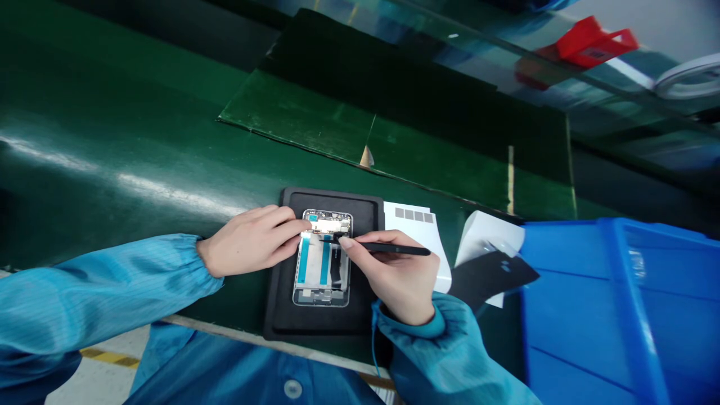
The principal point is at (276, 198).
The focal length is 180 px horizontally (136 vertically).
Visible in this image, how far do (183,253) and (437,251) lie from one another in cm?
35.5

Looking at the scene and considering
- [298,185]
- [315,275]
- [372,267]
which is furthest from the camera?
[298,185]

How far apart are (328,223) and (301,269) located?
90mm

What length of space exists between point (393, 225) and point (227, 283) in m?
0.27

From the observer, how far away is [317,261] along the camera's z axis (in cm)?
24.3

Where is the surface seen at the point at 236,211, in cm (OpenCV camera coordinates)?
(-5.8, 2.4, 25.7)

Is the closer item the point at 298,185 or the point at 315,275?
the point at 315,275

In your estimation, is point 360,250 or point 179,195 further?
point 179,195

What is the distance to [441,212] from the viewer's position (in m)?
0.31

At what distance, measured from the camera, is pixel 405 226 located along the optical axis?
28.5 cm

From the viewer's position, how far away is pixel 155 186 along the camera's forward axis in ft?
0.81

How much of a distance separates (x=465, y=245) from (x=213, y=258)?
40.1 centimetres

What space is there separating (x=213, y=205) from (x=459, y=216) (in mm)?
426

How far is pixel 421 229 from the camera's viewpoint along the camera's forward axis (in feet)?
0.95

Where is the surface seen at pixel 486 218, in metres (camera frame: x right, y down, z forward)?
(0.365, 0.046, 0.308)

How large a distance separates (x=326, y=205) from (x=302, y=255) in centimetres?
10.3

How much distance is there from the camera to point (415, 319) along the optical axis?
177 millimetres

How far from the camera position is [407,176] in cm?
30.5

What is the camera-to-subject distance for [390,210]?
29.4 cm

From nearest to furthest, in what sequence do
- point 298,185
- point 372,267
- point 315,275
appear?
point 372,267
point 315,275
point 298,185

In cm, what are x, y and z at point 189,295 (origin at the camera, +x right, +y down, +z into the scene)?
(-8.1, 12.0, 16.6)

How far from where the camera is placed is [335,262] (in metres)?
0.25
